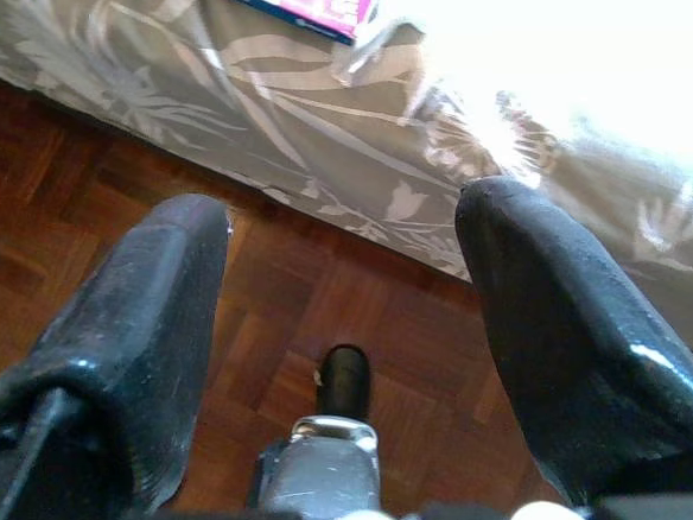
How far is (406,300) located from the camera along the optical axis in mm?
702

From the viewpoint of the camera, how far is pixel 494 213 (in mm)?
84

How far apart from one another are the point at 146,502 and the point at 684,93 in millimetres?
346

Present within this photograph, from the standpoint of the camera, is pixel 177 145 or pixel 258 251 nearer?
pixel 177 145

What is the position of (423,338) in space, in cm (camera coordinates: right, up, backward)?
(11.1, -11.6, -70.0)

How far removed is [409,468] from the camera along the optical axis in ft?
2.262

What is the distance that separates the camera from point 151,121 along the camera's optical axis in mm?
432

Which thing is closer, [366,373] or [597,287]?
[597,287]

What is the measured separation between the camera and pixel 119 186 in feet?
2.322

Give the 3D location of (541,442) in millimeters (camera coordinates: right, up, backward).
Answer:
(30, -28, -74)

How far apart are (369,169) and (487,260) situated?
0.857 ft

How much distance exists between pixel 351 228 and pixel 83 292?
44.5 cm

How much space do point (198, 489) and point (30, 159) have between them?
56.0 centimetres

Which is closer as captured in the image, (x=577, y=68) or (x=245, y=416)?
(x=577, y=68)

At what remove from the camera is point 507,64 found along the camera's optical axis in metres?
0.286

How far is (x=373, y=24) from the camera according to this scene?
0.923ft

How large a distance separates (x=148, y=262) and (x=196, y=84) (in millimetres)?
305

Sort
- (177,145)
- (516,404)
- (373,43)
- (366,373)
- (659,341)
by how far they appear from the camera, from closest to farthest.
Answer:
1. (659,341)
2. (516,404)
3. (373,43)
4. (177,145)
5. (366,373)

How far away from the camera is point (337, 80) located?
29.9 centimetres

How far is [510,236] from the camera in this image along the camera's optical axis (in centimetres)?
7.7

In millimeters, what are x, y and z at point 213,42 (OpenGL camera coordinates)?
(-87, 141, -302)

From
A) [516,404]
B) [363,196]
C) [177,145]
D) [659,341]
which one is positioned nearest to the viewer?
[659,341]

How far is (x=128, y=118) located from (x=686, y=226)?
1.511ft
